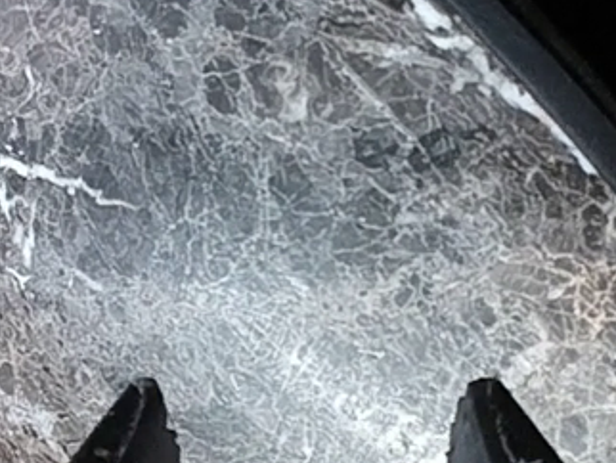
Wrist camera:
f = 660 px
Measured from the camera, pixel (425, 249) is 16.9 centimetres away.
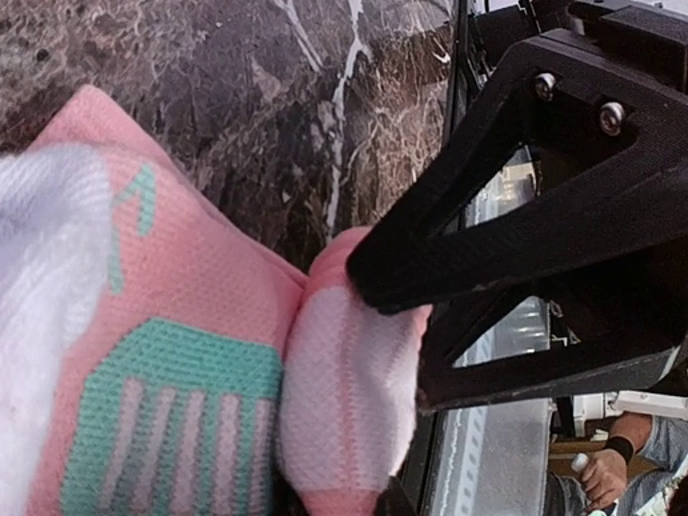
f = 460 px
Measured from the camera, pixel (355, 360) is 8.7 centimetres away.
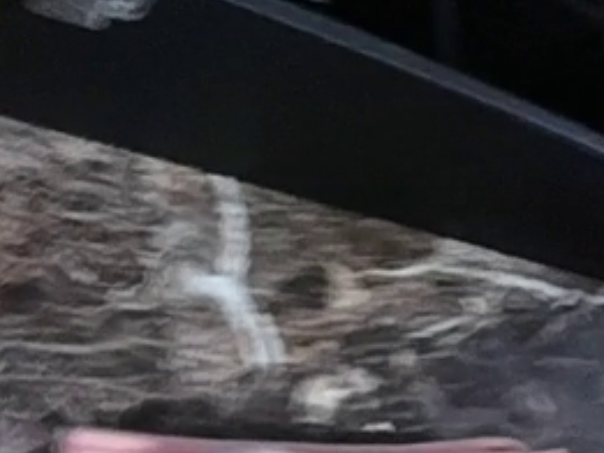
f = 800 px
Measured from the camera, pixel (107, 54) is 17.9 centimetres away.
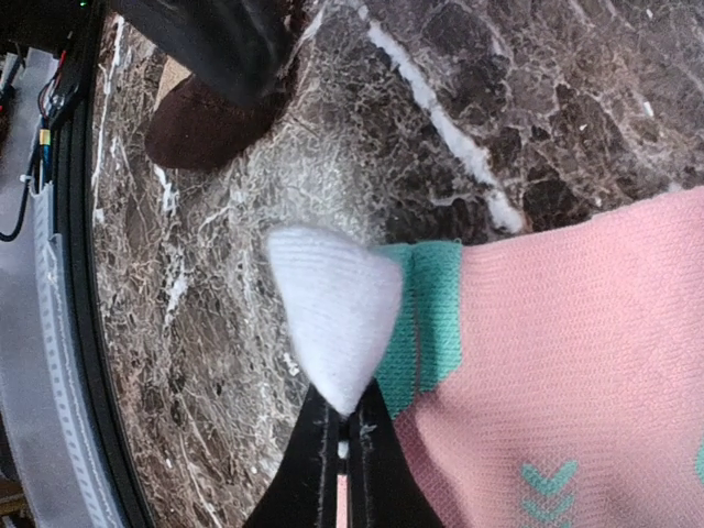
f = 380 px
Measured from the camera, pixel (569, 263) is 7.4 centimetres away.
